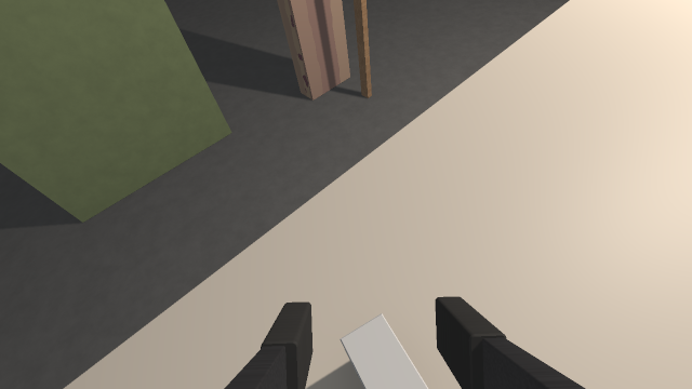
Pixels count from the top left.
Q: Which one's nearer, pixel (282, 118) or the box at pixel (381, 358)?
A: The box at pixel (381, 358)
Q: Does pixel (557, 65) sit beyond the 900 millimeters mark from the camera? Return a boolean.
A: False
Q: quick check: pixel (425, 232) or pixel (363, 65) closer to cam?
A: Pixel (425, 232)
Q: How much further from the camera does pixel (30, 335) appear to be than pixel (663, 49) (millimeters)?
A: 688 millimeters
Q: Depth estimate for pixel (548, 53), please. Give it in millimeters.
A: 505 millimeters
